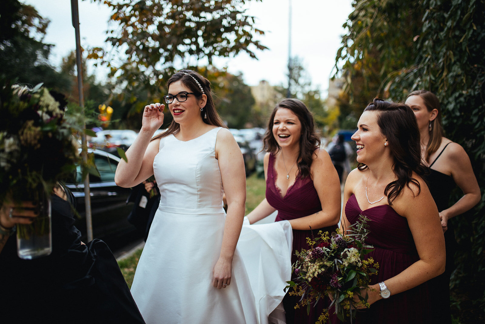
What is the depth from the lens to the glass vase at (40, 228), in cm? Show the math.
Opposite edges: (40, 191), (41, 256)
Actual size parallel to the image plane ~ 26.6 cm
Apparent size = sqrt((41 - 40)**2 + (256 - 191)**2) = 65 px
Focal length ~ 310 px
Distance from the camera = focal length * actual size / apparent size = 310 * 26.6 / 65 = 126.9 cm
